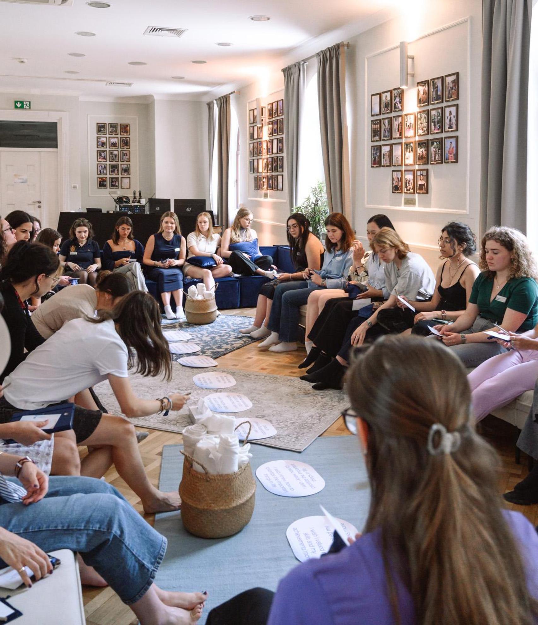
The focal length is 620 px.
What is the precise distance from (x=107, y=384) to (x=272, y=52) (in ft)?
19.5

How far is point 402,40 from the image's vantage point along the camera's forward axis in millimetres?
6496

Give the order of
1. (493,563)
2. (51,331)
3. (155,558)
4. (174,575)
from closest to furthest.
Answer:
(493,563) < (155,558) < (174,575) < (51,331)

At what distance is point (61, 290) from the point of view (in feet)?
13.4

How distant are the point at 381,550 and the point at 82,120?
14309 mm

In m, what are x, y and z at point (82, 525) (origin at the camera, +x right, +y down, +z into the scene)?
(-0.54, 0.62, 1.80)

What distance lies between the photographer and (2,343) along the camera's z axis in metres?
1.56

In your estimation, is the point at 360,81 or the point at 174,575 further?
the point at 360,81

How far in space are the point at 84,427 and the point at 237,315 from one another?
5374 mm

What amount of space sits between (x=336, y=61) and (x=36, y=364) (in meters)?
6.19

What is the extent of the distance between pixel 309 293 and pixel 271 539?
11.5 feet

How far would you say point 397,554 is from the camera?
0.88 meters

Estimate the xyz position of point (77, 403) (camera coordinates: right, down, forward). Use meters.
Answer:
(-1.06, 0.51, 3.46)

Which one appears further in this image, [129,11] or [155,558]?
[129,11]

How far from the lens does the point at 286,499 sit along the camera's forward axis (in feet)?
10.2

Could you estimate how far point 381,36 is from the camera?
6.92 metres

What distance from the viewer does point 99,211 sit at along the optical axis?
41.1ft

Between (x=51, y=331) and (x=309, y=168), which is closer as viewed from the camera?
(x=51, y=331)

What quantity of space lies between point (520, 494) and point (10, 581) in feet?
7.69

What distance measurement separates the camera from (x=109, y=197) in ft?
46.1

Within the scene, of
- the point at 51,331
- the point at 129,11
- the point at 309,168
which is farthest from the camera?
the point at 309,168

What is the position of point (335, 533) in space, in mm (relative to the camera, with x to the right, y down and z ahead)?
(131, 437, 1231)

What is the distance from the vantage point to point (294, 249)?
6.57 meters
